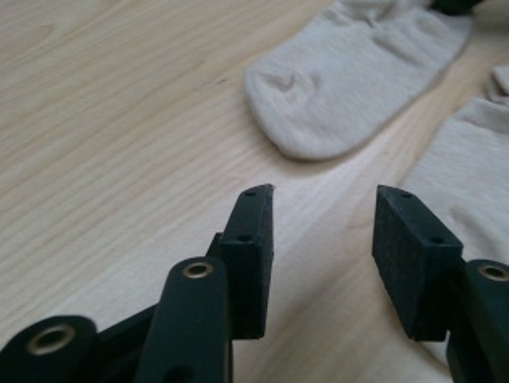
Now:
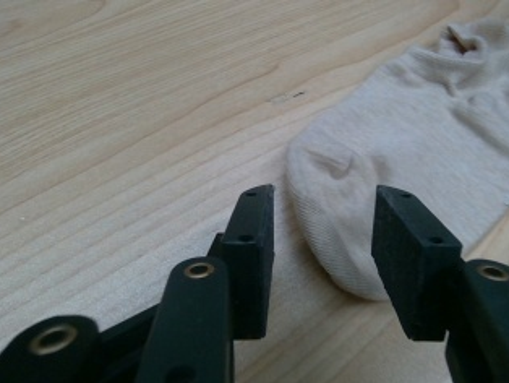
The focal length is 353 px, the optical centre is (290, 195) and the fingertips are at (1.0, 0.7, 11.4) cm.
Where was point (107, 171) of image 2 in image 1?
[66, 164]
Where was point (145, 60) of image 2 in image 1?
[90, 72]
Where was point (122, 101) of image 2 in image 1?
[74, 107]
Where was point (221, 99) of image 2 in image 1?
[156, 95]
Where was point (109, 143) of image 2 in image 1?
[66, 142]
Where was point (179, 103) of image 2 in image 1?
[121, 102]
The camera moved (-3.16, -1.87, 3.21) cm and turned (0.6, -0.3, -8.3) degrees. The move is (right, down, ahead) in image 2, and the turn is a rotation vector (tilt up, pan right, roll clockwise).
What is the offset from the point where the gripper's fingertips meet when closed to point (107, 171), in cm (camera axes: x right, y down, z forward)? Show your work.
In image 1: (66, 164)
Lens distortion: small
Corrected for the turn = (66, 164) rotated by (-0.6, 0.3, 8.3) degrees = (75, 136)
Parallax in y = 136 − 171 = -35 px
Pixels from centre = 136 − 195 = -59 px
Depth = (focal length × move down − pixels from centre × move ahead) / parallax = (353 × (-1.87) − (-59) × 3.21) / (-35) = (-660.11 − (-189.39)) / (-35) = -470.72 / (-35) = 13.4 cm
Right of the camera = (x − centre x) × depth / focal length = (107 − 290) × 13.4 / 353 = -6.9 cm
Down from the camera = (y − centre y) × depth / focal length = (171 − 195) × 13.4 / 353 = -0.9 cm
Offset = (right, down, depth) − fingertips = (-6.9, -0.9, 13.4) − (1.0, 0.7, 11.4) = (-7.9, -1.6, 2.0) cm
Would closing now pinch that exact spot? no
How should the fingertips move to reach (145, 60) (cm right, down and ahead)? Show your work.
In image 1: (90, 72)
Lens distortion: small
Corrected for the turn = (90, 72) rotated by (-0.6, 0.3, 8.3) degrees = (113, 49)
Parallax in x = 113 − 145 = -32 px
Pixels from centre = 113 − 290 = -177 px
Depth = (focal length × move right − pixels from centre × move ahead) / parallax = (353 × (-3.16) − (-177) × 3.21) / (-32) = (-1115.48 − (-568.17)) / (-32) = -547.31 / (-32) = 17.1 cm
Right of the camera = (x − centre x) × depth / focal length = (145 − 290) × 17.1 / 353 = -7.0 cm
Down from the camera = (y − centre y) × depth / focal length = (60 − 195) × 17.1 / 353 = -6.5 cm
Offset = (right, down, depth) − fingertips = (-7.0, -6.5, 17.1) − (1.0, 0.7, 11.4) = (-8.0, -7.2, 5.7) cm
Would closing now pinch that exact spot? no
